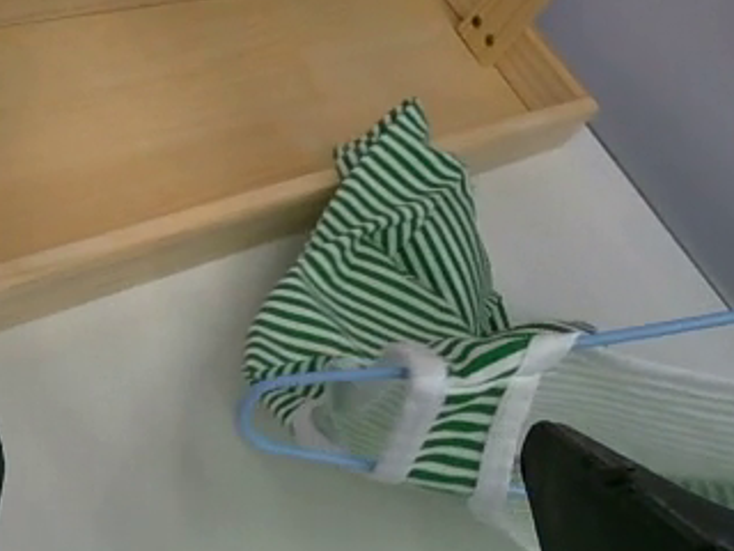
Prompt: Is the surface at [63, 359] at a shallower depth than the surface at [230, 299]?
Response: yes

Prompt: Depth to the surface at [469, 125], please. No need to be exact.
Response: 79 cm

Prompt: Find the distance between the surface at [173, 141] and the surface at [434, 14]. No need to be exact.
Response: 33 cm

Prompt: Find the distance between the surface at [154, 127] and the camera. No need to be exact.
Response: 63 cm

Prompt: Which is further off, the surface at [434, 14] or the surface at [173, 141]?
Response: the surface at [434, 14]

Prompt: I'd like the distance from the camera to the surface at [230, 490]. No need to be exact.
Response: 51 cm

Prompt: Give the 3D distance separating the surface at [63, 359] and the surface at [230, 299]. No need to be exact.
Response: 12 cm

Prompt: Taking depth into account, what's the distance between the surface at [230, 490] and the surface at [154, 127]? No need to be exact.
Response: 27 cm

